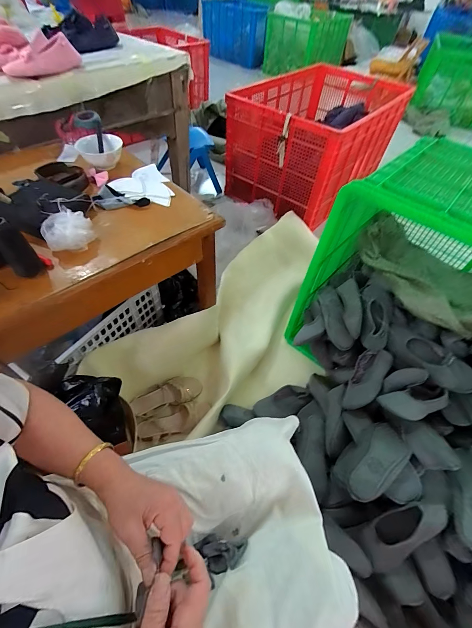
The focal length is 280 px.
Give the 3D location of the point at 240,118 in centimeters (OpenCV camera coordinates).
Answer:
(2.3, -102.0, 148.3)

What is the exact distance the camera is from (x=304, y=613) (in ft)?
1.190

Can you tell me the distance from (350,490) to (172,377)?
2.022 ft

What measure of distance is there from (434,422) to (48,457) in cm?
93.2

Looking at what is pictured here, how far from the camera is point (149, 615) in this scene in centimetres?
27.6

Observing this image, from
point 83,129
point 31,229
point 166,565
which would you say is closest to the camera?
point 166,565

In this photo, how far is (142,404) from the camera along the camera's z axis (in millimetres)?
925

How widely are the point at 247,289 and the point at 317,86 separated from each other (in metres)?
1.526

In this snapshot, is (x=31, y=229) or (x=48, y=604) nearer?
(x=48, y=604)

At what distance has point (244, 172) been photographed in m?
1.662

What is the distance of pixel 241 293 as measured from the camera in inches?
49.63

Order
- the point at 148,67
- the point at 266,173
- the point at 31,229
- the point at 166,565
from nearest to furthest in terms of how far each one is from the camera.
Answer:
the point at 166,565 → the point at 31,229 → the point at 148,67 → the point at 266,173

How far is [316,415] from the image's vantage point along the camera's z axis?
2.717ft

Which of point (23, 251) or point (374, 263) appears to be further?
point (374, 263)

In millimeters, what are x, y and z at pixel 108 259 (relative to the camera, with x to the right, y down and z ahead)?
(-264, -112, 580)

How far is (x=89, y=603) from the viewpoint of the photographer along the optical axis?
10.13 inches

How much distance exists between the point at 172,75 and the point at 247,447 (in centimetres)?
129.2

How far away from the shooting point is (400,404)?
74.4cm

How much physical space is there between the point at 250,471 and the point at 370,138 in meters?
1.704

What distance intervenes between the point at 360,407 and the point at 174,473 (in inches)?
21.91

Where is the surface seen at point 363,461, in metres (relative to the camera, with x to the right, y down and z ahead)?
(0.308, 0.359, 0.680)

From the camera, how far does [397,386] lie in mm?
796

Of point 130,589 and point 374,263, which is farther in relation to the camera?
point 374,263
